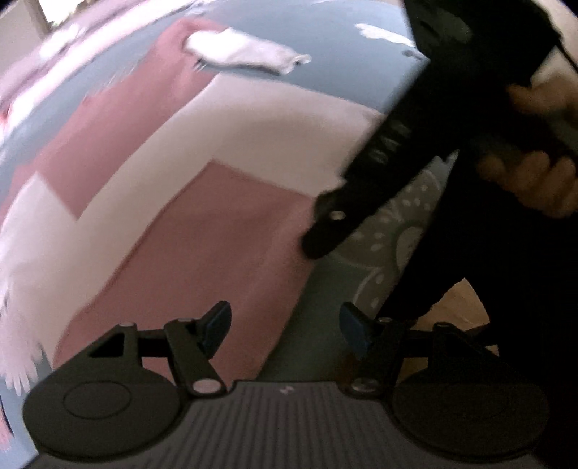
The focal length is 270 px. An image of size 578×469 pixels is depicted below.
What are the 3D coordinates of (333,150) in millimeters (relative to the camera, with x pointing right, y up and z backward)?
(51, 101, -276)

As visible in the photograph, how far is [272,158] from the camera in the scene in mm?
275

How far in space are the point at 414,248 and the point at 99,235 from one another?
0.329 metres

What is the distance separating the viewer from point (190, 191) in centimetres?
26.3

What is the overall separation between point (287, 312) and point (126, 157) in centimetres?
28.3

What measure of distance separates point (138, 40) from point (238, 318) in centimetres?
82.5

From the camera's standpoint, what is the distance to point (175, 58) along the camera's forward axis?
348 millimetres

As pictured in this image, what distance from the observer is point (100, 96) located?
403 millimetres

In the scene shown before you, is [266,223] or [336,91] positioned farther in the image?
[336,91]

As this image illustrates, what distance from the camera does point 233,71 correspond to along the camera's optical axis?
0.362 m

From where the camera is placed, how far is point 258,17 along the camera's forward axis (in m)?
0.507

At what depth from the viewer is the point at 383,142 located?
0.115 meters

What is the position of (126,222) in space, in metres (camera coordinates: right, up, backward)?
(-0.172, 0.023, -0.254)

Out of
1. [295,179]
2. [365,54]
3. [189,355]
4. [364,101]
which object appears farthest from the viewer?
[365,54]

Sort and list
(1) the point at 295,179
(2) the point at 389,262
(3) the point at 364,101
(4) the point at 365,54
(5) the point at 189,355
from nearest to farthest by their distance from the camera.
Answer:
(5) the point at 189,355 < (2) the point at 389,262 < (1) the point at 295,179 < (3) the point at 364,101 < (4) the point at 365,54

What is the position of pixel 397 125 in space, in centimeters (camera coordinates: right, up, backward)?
(5.0, 5.4, -10.6)

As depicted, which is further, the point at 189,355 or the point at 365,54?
the point at 365,54

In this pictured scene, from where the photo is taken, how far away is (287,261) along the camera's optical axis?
8.70 inches

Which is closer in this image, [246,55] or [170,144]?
[170,144]

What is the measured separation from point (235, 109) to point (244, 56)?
0.145m

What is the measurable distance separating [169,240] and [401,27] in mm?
723

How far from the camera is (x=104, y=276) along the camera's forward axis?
0.228 meters

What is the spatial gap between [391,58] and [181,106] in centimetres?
39.1
